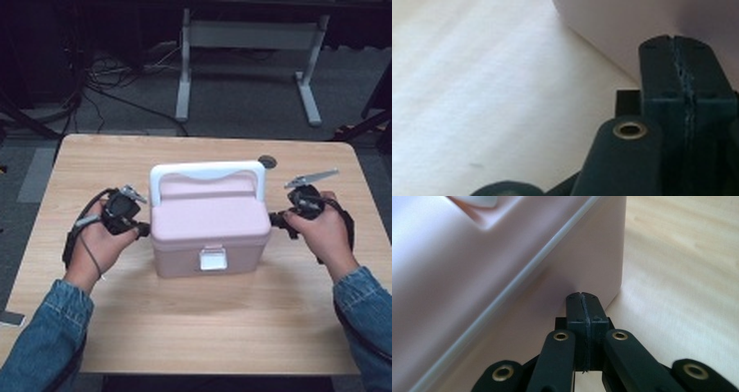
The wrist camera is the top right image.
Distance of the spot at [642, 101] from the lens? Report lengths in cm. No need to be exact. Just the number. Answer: 8
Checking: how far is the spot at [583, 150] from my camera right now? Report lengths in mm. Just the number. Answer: 165
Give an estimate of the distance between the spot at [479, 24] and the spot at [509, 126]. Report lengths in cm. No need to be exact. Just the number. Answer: 5
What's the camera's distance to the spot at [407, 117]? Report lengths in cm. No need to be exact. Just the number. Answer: 18
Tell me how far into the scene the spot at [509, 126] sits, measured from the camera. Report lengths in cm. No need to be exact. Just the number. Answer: 17
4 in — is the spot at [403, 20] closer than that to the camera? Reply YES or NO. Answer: NO
